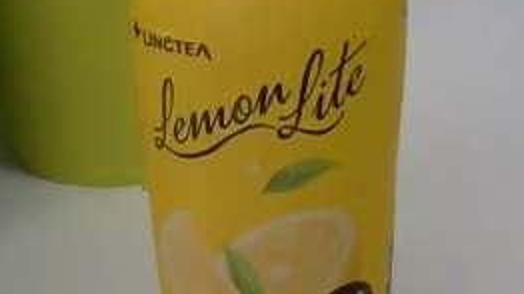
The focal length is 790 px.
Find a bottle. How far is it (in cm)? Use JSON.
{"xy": [273, 169], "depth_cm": 16.8}
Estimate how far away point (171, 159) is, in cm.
17.9
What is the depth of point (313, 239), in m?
0.178
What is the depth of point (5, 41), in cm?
40.2
